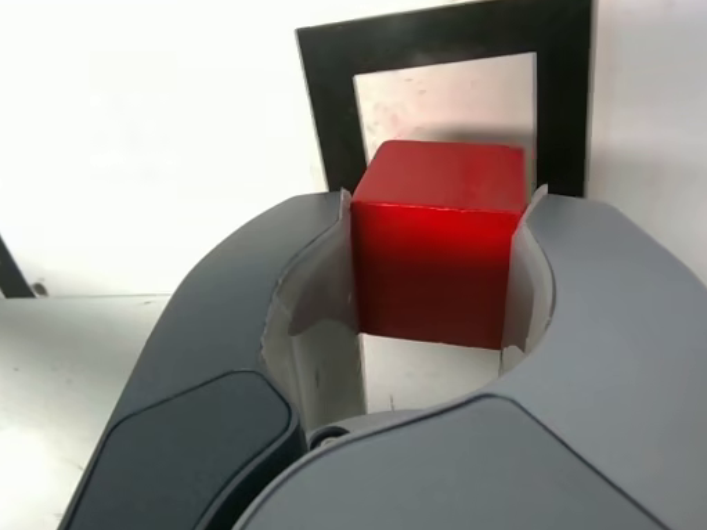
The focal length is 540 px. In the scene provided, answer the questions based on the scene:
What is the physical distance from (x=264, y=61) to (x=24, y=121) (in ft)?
0.369

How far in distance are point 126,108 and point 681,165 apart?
0.209 meters

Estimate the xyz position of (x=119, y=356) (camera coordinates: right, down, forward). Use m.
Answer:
(-0.127, 0.050, 0.294)

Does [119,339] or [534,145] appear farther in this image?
[119,339]

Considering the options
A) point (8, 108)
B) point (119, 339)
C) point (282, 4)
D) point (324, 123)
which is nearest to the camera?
point (282, 4)

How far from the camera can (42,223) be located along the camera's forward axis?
0.252 meters

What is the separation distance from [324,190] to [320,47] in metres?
0.055

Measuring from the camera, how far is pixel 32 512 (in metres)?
0.408

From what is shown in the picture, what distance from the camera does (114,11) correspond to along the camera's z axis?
0.630ft

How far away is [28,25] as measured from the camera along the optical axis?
0.201 metres

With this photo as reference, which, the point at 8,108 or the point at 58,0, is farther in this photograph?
the point at 8,108

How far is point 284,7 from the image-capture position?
18.1 centimetres

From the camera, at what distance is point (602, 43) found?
0.560 feet

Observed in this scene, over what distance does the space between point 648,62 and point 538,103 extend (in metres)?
0.035

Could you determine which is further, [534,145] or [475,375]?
[475,375]

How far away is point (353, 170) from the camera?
210mm

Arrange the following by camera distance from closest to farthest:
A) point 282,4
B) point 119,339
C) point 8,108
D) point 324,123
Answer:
point 282,4
point 324,123
point 8,108
point 119,339

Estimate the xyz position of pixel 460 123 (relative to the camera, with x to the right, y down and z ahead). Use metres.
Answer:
(0.038, -0.051, 0.193)

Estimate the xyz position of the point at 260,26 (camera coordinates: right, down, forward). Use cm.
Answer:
(-3.2, -8.4, 18.6)

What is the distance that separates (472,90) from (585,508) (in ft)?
0.520

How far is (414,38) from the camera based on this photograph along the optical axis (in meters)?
0.180

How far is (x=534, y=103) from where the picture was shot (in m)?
0.185

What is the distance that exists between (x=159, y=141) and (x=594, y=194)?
6.73 inches
